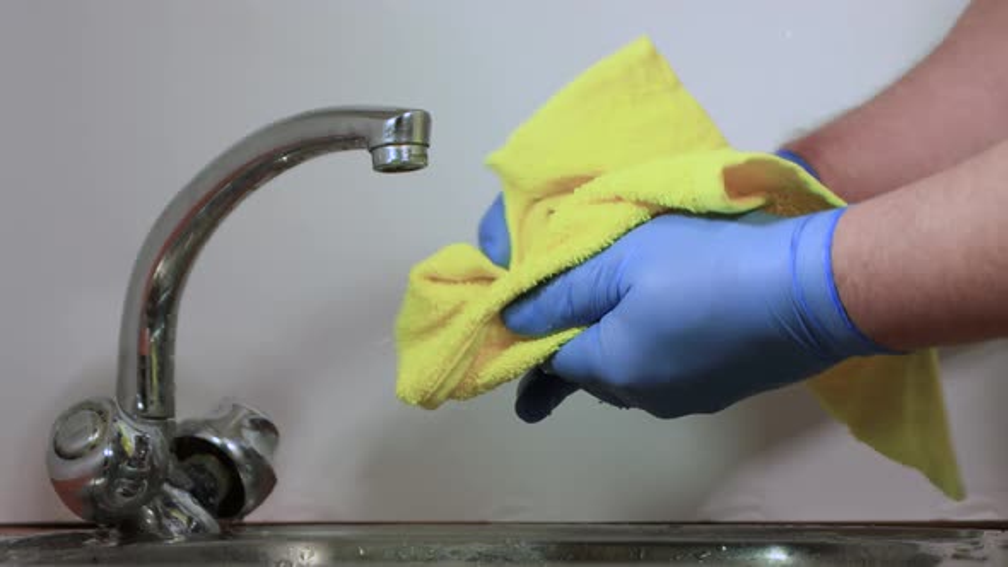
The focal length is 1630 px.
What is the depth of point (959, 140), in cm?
87.0
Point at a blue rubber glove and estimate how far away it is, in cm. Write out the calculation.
Location: (685, 313)
Endpoints: (508, 327), (836, 296)
Size in pixels = √((836 − 508)² + (327 − 296)²) = 329 px
Real size ≈ 15.2 cm
Depth = focal length × real size / size in pixels = 1630 × 15.2 / 329 = 75.3 cm
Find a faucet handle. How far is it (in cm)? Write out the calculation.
Location: (105, 460)
Endpoints: (58, 417), (147, 501)
Size in pixels = √((147 − 58)² + (501 − 417)²) = 122 px
Real size ≈ 6.3 cm
Depth = focal length × real size / size in pixels = 1630 × 6.3 / 122 = 84.2 cm
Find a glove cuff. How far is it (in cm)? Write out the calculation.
Location: (824, 291)
Endpoints: (803, 217), (844, 357)
Size in pixels = √((844 − 803)² + (357 − 217)²) = 146 px
Real size ≈ 6.5 cm
Depth = focal length × real size / size in pixels = 1630 × 6.5 / 146 = 72.6 cm
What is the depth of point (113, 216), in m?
0.962
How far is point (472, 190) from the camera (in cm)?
94.5
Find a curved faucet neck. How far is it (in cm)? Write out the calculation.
Location: (209, 214)
Endpoints: (117, 398), (356, 108)
Size in pixels = √((356 − 117)² + (398 − 108)²) = 376 px
Real size ≈ 19.2 cm
Depth = focal length × real size / size in pixels = 1630 × 19.2 / 376 = 83.2 cm
